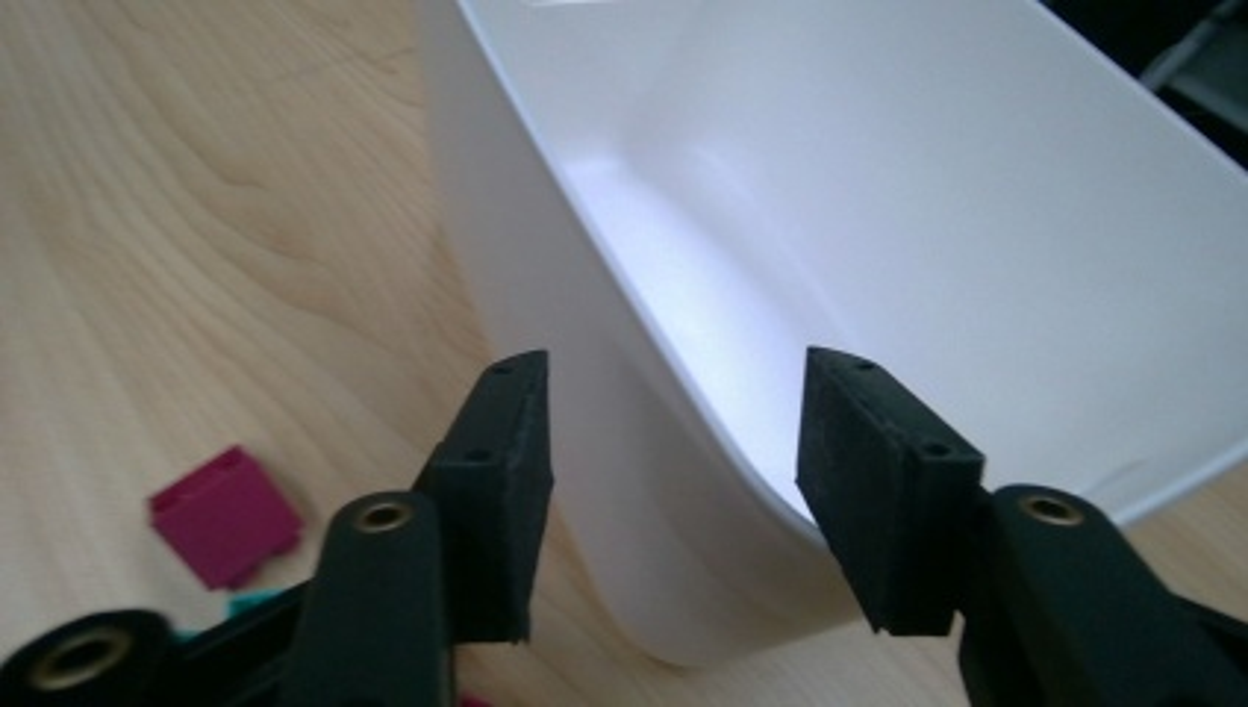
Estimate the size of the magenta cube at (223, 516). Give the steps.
Physical span ≈ 3.9 cm
Edge pixels: (189, 473), (262, 566)
Apparent span = √((262 − 189)² + (566 − 473)²) = 118 px
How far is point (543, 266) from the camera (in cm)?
16.0
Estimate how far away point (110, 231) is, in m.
0.264
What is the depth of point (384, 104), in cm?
33.6
